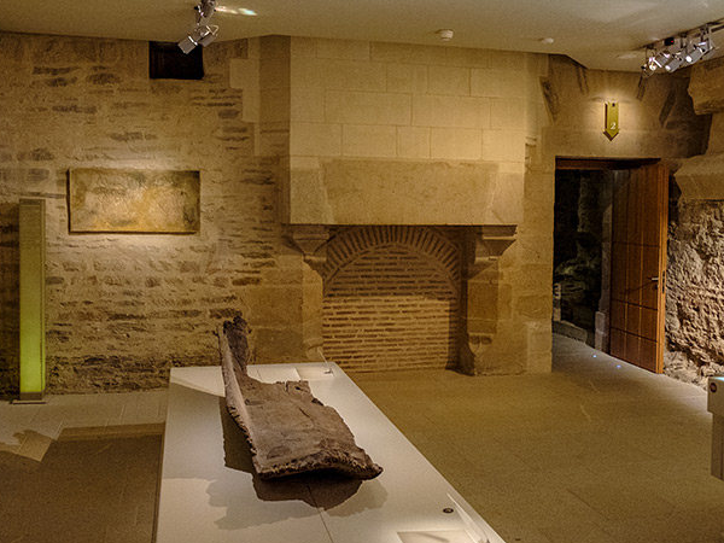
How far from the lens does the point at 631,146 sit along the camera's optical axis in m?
7.11

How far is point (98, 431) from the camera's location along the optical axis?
5.48 m

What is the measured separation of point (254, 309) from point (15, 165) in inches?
86.7

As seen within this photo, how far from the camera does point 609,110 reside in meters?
6.99

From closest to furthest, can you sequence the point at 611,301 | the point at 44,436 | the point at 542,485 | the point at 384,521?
the point at 384,521, the point at 542,485, the point at 44,436, the point at 611,301

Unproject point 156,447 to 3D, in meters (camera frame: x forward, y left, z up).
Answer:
(5.14, 1.32, -1.14)

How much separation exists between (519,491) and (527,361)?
3.06 metres

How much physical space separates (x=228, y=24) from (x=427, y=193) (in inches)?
81.9

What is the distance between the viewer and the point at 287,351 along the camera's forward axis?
265 inches

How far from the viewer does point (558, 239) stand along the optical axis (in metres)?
10.4

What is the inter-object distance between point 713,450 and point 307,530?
225 centimetres

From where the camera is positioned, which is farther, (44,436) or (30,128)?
(30,128)

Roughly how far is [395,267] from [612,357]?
8.52 feet

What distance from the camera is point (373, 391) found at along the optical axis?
657cm

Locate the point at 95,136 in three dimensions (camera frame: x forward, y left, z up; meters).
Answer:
(6.44, 2.15, 1.10)

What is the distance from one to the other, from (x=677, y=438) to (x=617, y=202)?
331 cm

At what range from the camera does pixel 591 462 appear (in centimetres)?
463

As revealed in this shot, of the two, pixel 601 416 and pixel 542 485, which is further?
pixel 601 416

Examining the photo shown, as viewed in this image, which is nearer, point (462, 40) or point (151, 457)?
point (151, 457)

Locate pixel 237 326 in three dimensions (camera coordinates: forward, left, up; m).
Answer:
(4.09, 0.64, -0.29)

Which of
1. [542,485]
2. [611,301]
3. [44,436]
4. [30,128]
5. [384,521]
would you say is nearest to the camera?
[384,521]

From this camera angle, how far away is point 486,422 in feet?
18.1

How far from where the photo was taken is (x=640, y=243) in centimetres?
728
